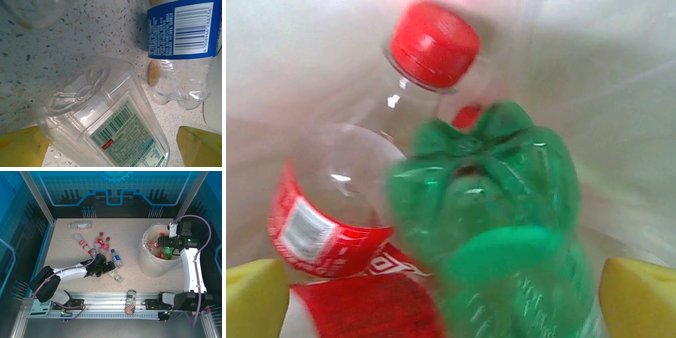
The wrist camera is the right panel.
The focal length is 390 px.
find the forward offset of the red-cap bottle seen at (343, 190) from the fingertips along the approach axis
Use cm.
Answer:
approx. 7.3 cm
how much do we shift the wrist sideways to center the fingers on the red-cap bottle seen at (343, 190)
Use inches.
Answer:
left: 1.7 in
